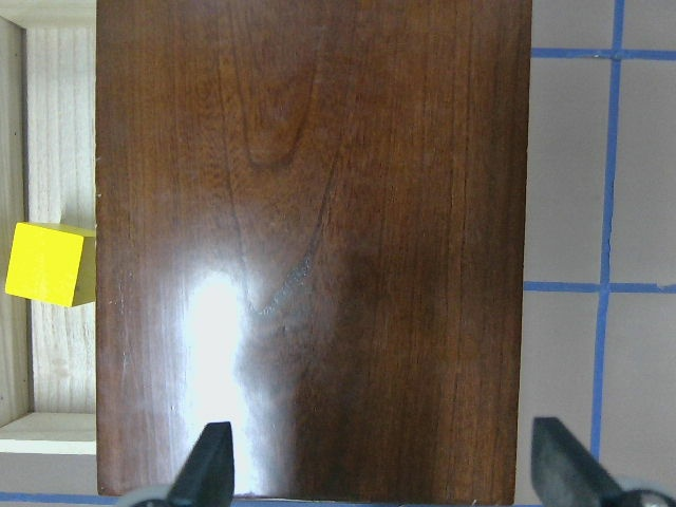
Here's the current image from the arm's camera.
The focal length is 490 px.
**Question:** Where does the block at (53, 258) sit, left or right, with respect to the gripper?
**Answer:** Left!

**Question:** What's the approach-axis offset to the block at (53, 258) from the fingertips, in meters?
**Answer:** Looks like 0.175 meters.

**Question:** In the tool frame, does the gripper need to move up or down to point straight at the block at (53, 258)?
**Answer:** Move up.

